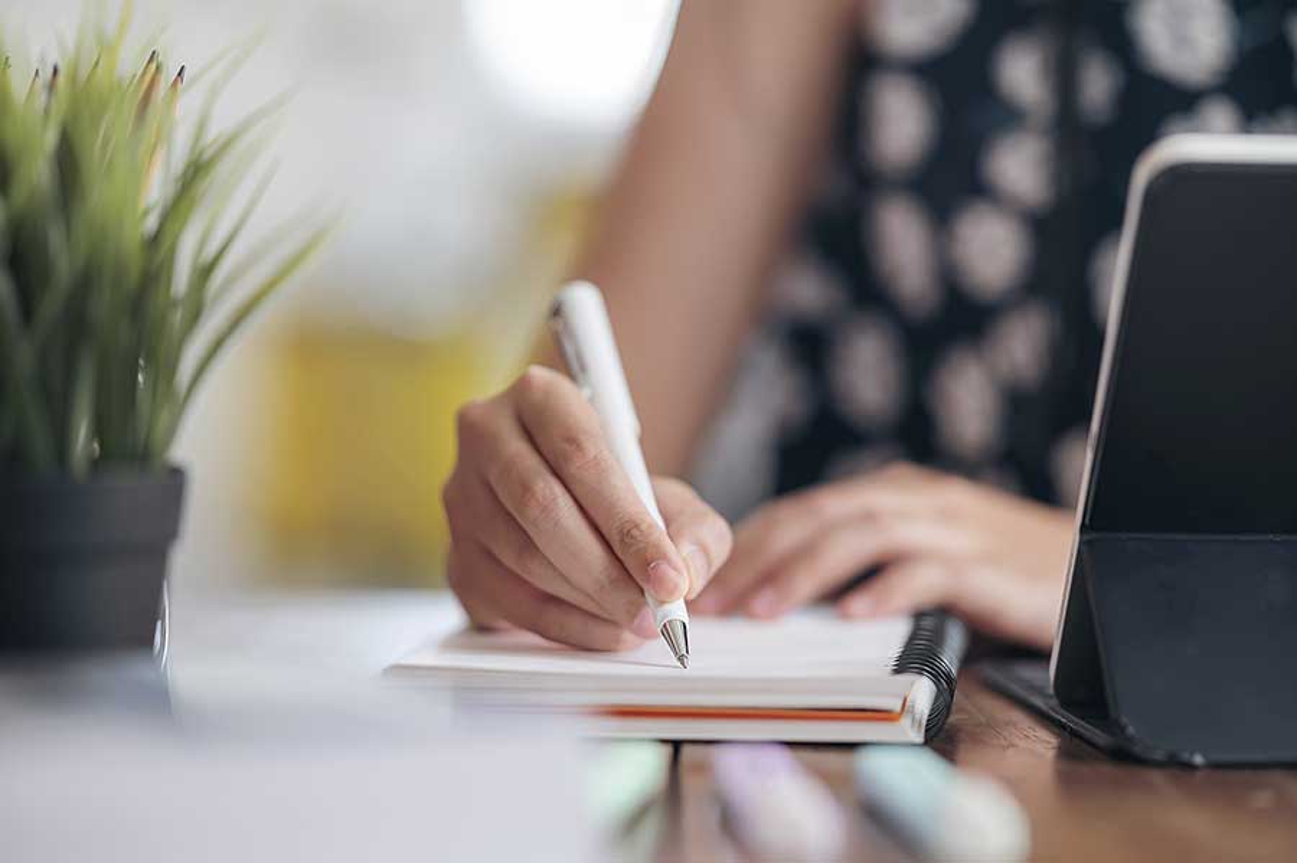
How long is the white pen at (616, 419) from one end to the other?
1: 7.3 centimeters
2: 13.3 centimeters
2
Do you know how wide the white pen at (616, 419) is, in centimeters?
1.1 centimeters
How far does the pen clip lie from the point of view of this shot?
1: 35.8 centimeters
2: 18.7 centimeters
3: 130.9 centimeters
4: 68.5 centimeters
4
